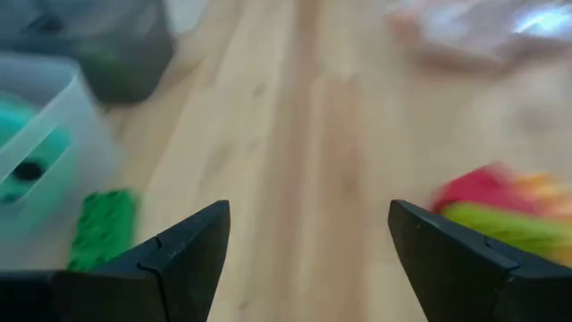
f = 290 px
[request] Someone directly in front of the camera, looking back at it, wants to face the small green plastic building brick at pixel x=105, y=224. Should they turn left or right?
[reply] right
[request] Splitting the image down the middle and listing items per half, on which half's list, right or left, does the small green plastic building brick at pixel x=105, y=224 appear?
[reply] left
